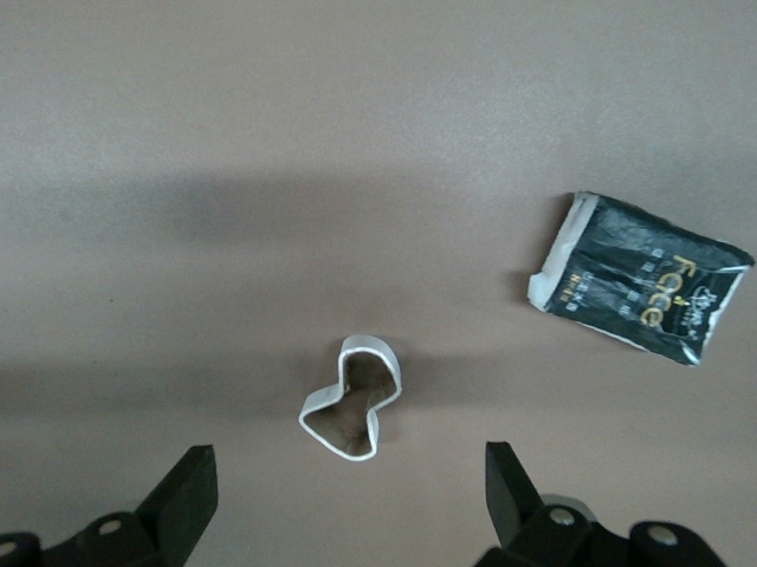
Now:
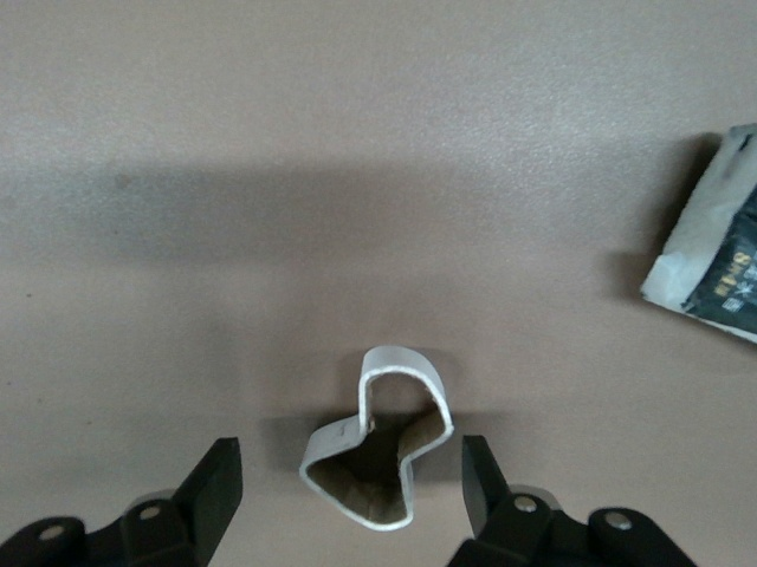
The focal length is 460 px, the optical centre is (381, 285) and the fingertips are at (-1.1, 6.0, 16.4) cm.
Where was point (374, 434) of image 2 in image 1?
[349, 393]
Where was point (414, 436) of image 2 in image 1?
[376, 395]
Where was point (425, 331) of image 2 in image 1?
[384, 323]
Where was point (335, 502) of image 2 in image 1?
[323, 441]
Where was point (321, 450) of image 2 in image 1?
[313, 405]
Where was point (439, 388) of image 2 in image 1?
[392, 360]
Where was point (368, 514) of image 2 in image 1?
[346, 449]
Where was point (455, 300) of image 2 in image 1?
[405, 303]
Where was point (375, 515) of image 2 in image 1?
[351, 451]
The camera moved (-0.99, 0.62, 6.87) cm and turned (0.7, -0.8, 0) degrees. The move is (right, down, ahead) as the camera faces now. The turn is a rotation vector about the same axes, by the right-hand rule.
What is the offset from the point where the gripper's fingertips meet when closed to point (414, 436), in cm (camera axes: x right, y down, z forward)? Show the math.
Same point in image 1: (376, 395)
Lens distortion: small
Corrected for the turn = (376, 395) rotated by (-0.7, 0.8, 0) degrees = (382, 401)
Parallax in y = 401 - 436 = -35 px
Pixels from centre = 401 - 285 = 116 px
Depth = (focal length × move down - pixels from centre × move ahead) / parallax = (460 × 0.62 - 116 × 6.87) / (-35) = (285.2 - 796.92) / (-35) = -511.72 / (-35) = 14.6 cm
Right of the camera = (x - centre x) × depth / focal length = (414 - 381) × 14.6 / 460 = 1.0 cm
Down from the camera = (y - centre y) × depth / focal length = (436 - 285) × 14.6 / 460 = 4.8 cm
From the fingertips = (right, down, depth) - fingertips = (1.0, 4.8, 14.6) - (-1.1, 6.0, 16.4) = (2.1, -1.2, -1.8) cm
Would closing now pinch that exact spot? maybe
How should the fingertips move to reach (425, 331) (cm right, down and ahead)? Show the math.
Same point in image 1: (384, 323)
Lens distortion: small
Corrected for the turn = (384, 323) rotated by (-0.7, 0.8, 0) degrees = (390, 329)
Parallax in x = 390 - 425 = -35 px
Pixels from centre = 390 - 381 = 9 px
Depth = (focal length × move right - pixels from centre × move ahead) / parallax = (460 × (-0.99) - 9 × 6.87) / (-35) = (-455.4 - 61.83) / (-35) = -517.23 / (-35) = 14.8 cm
Right of the camera = (x - centre x) × depth / focal length = (425 - 381) × 14.8 / 460 = 1.4 cm
Down from the camera = (y - centre y) × depth / focal length = (331 - 285) × 14.8 / 460 = 1.5 cm
From the fingertips = (right, down, depth) - fingertips = (1.4, 1.5, 14.8) - (-1.1, 6.0, 16.4) = (2.5, -4.5, -1.6) cm
Would closing now pinch that exact spot? no
